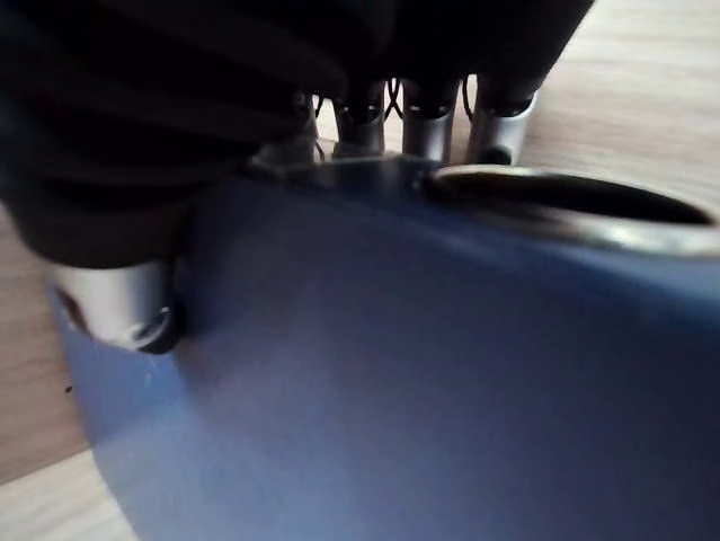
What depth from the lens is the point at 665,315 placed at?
40 millimetres

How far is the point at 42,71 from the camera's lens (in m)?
0.04

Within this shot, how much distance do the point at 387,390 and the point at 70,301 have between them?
0.07 meters

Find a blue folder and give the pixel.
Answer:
(429, 383)

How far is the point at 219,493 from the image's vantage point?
0.11m

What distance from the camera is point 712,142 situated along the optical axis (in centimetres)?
17.3

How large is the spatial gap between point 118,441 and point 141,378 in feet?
0.20

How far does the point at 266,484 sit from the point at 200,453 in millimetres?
34

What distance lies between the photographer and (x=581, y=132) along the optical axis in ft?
0.67

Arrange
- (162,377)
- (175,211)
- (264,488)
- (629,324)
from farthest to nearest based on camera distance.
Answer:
(162,377)
(264,488)
(175,211)
(629,324)

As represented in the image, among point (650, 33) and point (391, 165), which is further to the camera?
point (650, 33)

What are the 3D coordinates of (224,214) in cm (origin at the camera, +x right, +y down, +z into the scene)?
(-3.0, -1.3, 8.0)

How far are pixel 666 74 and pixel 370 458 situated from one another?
22.7cm

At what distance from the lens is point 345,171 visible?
75 millimetres

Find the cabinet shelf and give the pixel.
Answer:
[643, 79]

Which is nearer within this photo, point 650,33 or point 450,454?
point 450,454

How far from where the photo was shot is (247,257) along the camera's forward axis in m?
0.08

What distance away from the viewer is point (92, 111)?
0.160ft

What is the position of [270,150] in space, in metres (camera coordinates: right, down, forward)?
(-0.020, -0.027, 0.080)

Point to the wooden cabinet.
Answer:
(632, 102)
